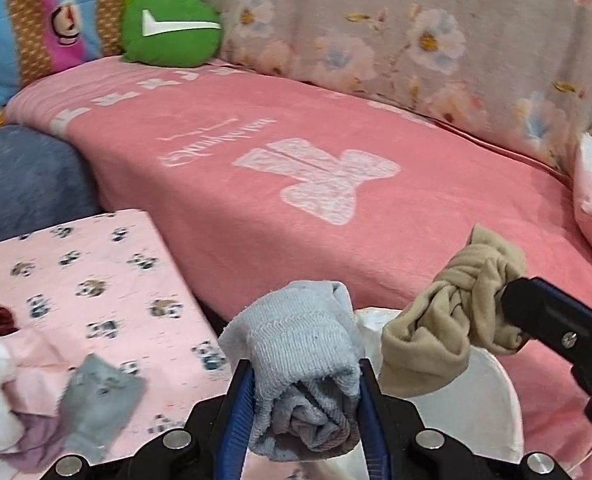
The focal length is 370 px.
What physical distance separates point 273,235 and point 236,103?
47.3cm

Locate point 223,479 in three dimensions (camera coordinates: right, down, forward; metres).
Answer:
(-0.016, 0.050, 0.066)

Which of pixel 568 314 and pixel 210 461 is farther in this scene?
pixel 568 314

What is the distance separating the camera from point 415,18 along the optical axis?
0.801 meters

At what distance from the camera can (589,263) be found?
21.51 inches

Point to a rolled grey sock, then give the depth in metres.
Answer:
(298, 363), 0.098 metres

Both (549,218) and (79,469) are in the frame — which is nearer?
(79,469)

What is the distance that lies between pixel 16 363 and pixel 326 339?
267mm

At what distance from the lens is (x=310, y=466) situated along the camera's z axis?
266mm

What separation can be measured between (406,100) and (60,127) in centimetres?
88.1

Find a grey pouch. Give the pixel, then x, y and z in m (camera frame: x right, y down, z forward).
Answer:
(99, 405), at (-0.175, 0.141, 0.270)

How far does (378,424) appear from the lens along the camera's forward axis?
80 mm

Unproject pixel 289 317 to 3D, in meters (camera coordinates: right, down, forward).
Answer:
(-0.002, 0.023, 0.111)

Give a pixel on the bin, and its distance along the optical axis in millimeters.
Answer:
(498,405), 342 millimeters

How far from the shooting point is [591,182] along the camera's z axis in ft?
1.757

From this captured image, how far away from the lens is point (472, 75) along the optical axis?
80.8 cm

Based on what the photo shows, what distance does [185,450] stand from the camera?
6.9 centimetres

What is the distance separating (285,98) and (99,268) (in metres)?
0.656

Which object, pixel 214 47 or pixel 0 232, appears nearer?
pixel 0 232

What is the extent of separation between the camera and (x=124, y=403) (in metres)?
0.276
